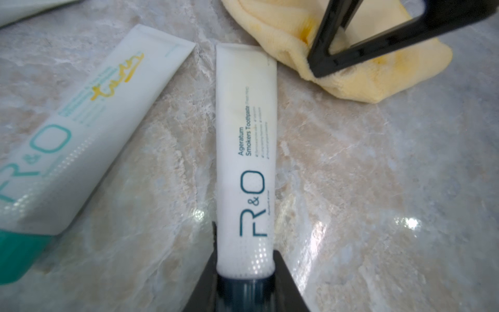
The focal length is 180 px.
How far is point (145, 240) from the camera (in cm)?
9.7
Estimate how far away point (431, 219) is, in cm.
12.3
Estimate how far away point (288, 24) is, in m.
0.135
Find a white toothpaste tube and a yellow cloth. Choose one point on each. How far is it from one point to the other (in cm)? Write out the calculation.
White toothpaste tube: at (247, 68), depth ≈ 13.1 cm
Yellow cloth: at (283, 23), depth ≈ 13.5 cm
Offset across the image ≈ 4.5 cm
Depth offset = 13.5 - 13.1 = 0.4 cm
Total distance = √(offset across the image² + depth offset²) = √(4.5² + 0.4²) = 4.5 cm
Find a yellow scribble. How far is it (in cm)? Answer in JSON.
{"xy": [115, 82], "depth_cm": 10.1}
